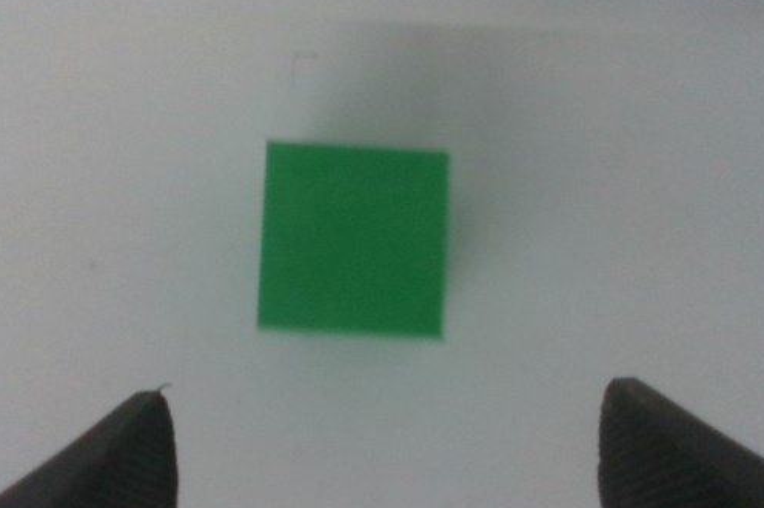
The forward distance from the fingertips along the approach axis to the cube at 356,237 is 2.8 in.
The planar move that aligns the end effector with the cube at 356,237 is 0.2 in to the left and 0.5 in up.
